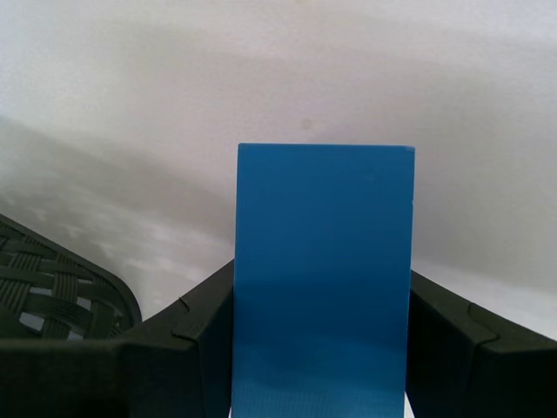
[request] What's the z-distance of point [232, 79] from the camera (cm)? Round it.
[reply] ~13 cm.
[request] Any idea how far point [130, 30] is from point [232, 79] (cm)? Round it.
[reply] ~5 cm.
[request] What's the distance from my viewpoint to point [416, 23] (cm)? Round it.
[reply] ~11 cm.
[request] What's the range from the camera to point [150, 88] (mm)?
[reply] ~135 mm.
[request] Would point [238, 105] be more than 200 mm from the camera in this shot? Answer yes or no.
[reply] No.
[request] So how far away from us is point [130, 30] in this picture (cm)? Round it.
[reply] ~14 cm.
